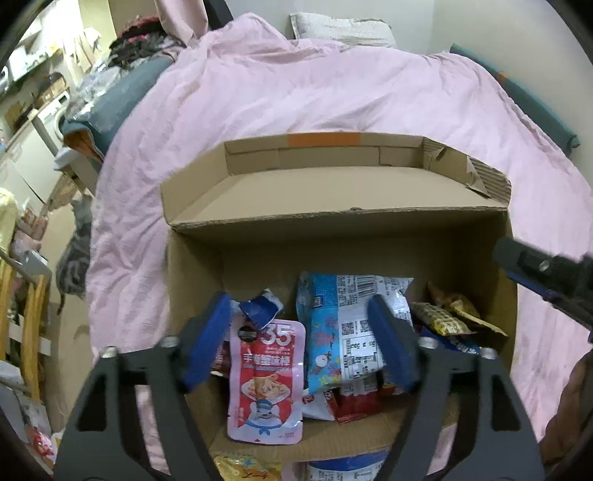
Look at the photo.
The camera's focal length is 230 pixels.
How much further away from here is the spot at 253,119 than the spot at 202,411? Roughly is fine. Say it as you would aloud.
two hundred ninety-seven millimetres
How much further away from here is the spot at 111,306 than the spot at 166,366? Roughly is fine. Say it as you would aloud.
one hundred seventy-nine millimetres
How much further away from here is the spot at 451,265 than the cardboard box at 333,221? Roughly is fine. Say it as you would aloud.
seventy-two millimetres
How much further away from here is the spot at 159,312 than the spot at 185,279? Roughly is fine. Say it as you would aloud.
ninety-five millimetres
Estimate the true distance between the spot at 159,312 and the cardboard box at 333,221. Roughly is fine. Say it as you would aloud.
two hundred forty-four millimetres
